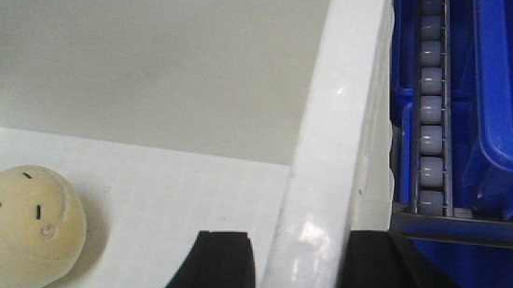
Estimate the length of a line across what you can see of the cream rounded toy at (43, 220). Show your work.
True size ≈ 8.5 cm
Edge pixels: (43, 167), (43, 287)
Size in the image = 287 - 167 = 120 px
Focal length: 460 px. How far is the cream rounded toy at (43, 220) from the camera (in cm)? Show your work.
Distance from the camera = focal length × true size / size in the image = 460 × 8.5 / 120 = 32.6 cm
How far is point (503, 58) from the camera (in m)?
0.316
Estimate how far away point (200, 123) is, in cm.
32.1
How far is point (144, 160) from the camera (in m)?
0.368
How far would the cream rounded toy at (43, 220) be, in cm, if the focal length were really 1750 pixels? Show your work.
Distance from the camera = focal length × true size / size in the image = 1750 × 8.5 / 120 = 124.0 cm
